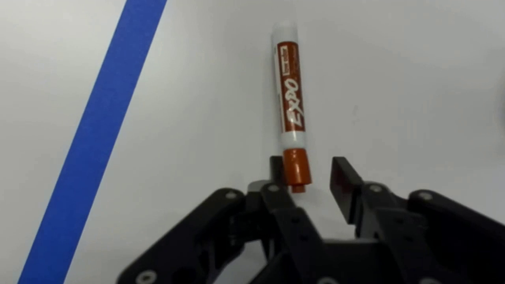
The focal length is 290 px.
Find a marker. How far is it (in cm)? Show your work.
Position in the image: (285, 34)
Endpoints: (280, 108), (302, 106)
Size in pixels = √((302 - 280)² + (108 - 106)²) = 22 px
Real size ≈ 1.4 cm
Depth = focal length × real size / size in pixels = 290 × 1.4 / 22 = 18.5 cm
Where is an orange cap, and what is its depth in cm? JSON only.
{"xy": [297, 170], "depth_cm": 17.7}
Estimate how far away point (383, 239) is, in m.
0.090
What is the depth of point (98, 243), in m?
0.182
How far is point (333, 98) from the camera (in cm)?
22.8
